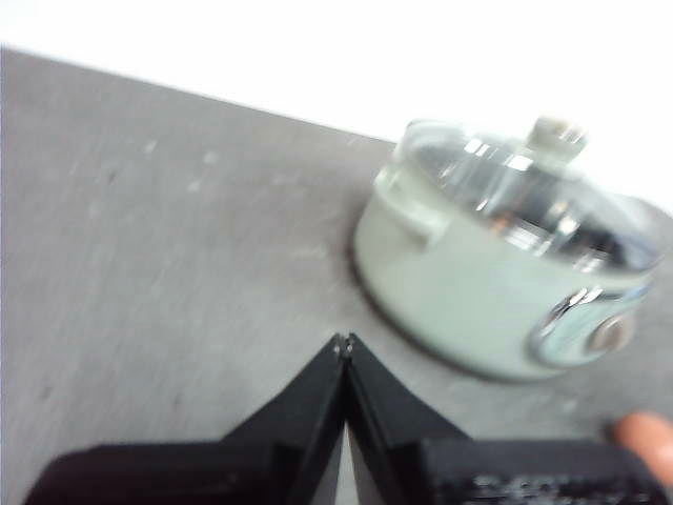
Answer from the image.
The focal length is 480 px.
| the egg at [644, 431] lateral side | right |
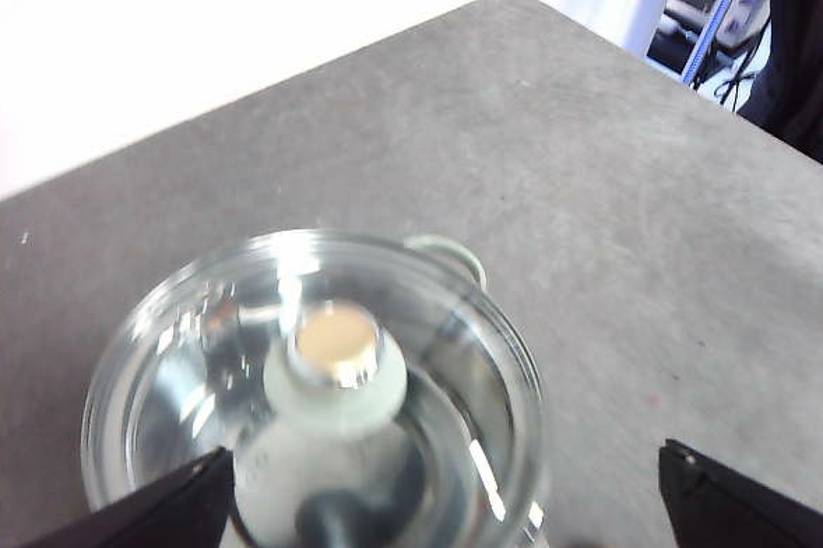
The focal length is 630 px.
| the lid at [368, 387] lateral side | left |
